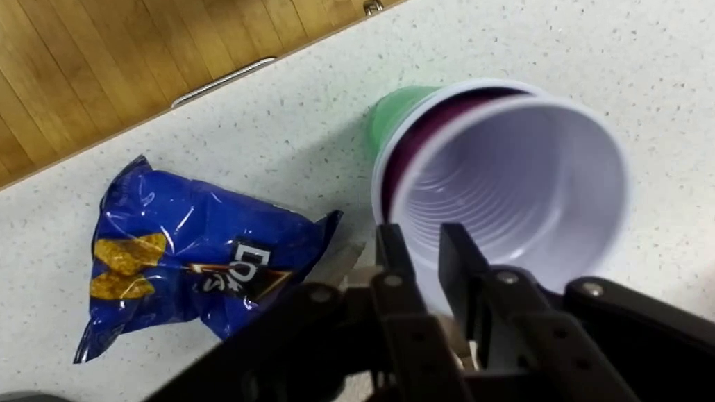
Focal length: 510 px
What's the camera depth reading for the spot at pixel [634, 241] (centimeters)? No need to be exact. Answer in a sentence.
Along the camera's viewing axis, the spot at pixel [634, 241] is 38 centimetres out.
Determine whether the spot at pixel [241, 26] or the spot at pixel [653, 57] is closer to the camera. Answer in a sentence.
Depth-wise, of the spot at pixel [241, 26] and the spot at pixel [653, 57], the nearer is the spot at pixel [653, 57].
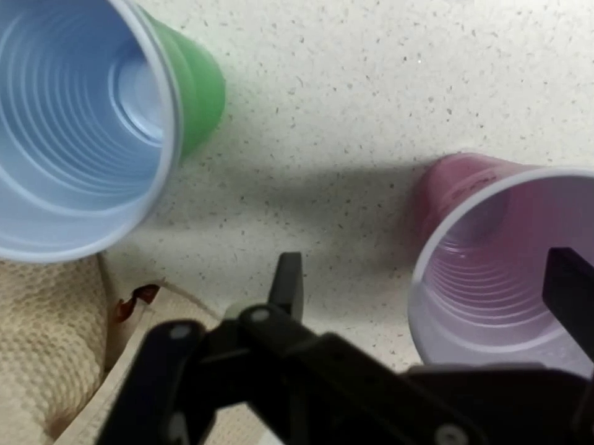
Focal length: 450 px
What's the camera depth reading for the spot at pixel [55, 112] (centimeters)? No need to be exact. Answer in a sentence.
Along the camera's viewing axis, the spot at pixel [55, 112] is 20 centimetres out.
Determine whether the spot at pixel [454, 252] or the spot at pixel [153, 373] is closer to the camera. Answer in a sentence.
Depth-wise, of the spot at pixel [454, 252] and the spot at pixel [153, 373], the nearer is the spot at pixel [153, 373].
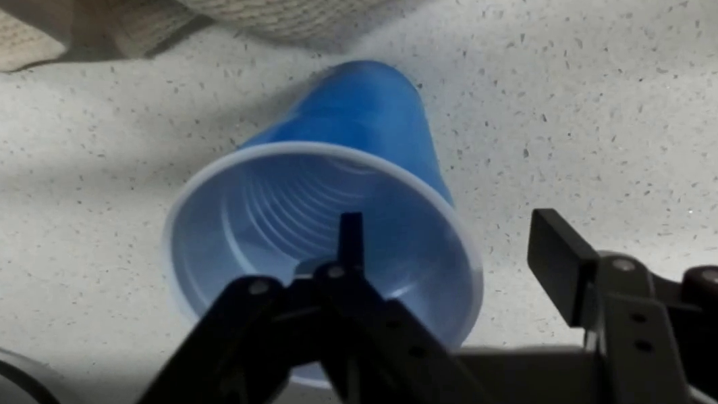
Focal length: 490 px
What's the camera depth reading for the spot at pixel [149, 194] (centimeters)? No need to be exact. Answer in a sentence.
Along the camera's viewing axis, the spot at pixel [149, 194] is 28 centimetres out.
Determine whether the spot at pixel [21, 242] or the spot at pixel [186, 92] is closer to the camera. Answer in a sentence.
Depth-wise, of the spot at pixel [21, 242] and the spot at pixel [186, 92], the nearer is the spot at pixel [186, 92].
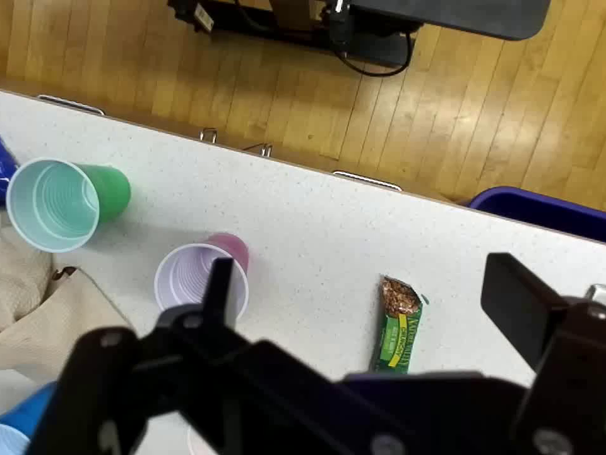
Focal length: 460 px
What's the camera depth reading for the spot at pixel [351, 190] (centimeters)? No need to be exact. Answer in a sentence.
Along the camera's viewing axis, the spot at pixel [351, 190] is 53 centimetres out.
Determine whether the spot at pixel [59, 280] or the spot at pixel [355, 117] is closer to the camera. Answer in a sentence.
Depth-wise, of the spot at pixel [59, 280] and the spot at pixel [355, 117], the nearer is the spot at pixel [59, 280].
